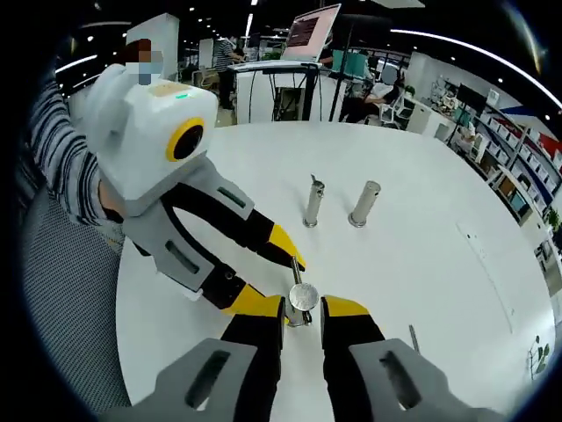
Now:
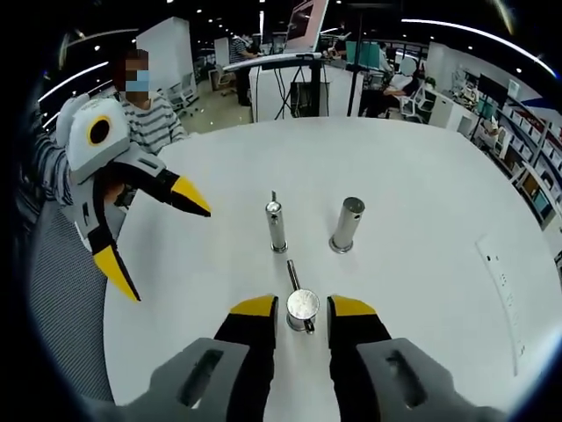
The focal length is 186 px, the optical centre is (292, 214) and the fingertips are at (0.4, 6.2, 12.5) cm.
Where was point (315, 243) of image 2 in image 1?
[337, 220]
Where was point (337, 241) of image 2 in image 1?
[355, 216]
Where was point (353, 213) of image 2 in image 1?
[373, 191]
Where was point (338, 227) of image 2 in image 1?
[358, 203]
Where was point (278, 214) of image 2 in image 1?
[322, 190]
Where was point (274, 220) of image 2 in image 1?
[319, 195]
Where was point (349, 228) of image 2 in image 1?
[367, 203]
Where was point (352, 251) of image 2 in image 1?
[366, 226]
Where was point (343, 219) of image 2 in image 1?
[364, 196]
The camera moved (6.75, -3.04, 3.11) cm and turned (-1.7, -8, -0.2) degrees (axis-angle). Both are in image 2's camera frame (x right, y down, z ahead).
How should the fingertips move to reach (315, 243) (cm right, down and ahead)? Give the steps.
In image 1: (337, 220)
Lens distortion: small
With the camera's turn undone = (337, 220) rotated by (1.7, 8, 0.2) degrees = (366, 215)
Shift in x = 366 - 315 = 51 px
Pixels from centre = 366 - 292 = 74 px
Depth = (focal length · move right - pixels from centre · move ahead) / shift = (186 · 6.75 - 74 · 3.11) / 51 = (1255.5 - 230.14) / 51 = 1025.36 / 51 = 20.1 cm
Right of the camera = (x - centre x) · depth / focal length = (315 - 292) · 20.1 / 186 = 2.5 cm
Down from the camera = (y - centre y) · depth / focal length = (243 - 214) · 20.1 / 186 = 3.1 cm
From the fingertips = (right, down, depth) - fingertips = (2.5, 3.1, 20.1) - (0.4, 6.2, 12.5) = (2.1, -3.1, 7.6) cm
Would closing now pinch that exact spot? no
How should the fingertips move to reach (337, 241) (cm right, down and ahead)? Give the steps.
In image 1: (355, 216)
Lens distortion: small
With the camera's turn undone = (355, 216) rotated by (1.7, 8, 0.2) degrees = (386, 211)
Shift in x = 386 - 337 = 49 px
Pixels from centre = 386 - 292 = 94 px
Depth = (focal length · move right - pixels from centre · move ahead) / shift = (186 · 6.75 - 94 · 3.11) / 49 = (1255.5 - 292.34) / 49 = 963.16 / 49 = 19.7 cm
Right of the camera ≈ 5.0 cm
Down from the camera ≈ 2.9 cm
From the fingertips = (right, down, depth) - fingertips = (5.0, 2.9, 19.7) - (0.4, 6.2, 12.5) = (4.6, -3.3, 7.2) cm
Would closing now pinch that exact spot? no
